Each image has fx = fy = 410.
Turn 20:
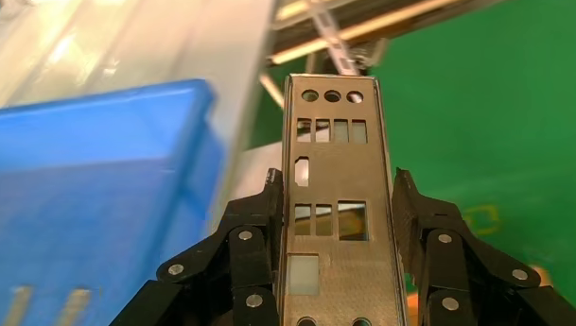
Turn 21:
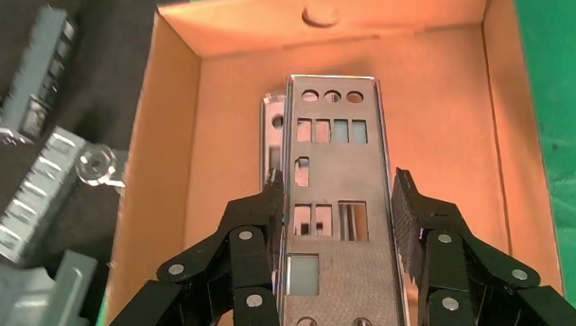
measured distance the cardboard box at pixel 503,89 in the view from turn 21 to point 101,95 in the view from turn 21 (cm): 35.4
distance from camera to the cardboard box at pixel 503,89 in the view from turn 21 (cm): 21.4
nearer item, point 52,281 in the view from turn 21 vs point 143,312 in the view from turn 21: point 143,312 in the view from turn 21
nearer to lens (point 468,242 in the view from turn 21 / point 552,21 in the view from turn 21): point 468,242 in the view from turn 21
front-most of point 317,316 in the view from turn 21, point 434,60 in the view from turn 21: point 317,316 in the view from turn 21
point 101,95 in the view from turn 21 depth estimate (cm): 41.1
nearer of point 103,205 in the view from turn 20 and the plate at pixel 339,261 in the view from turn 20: plate at pixel 339,261 in the view from turn 20
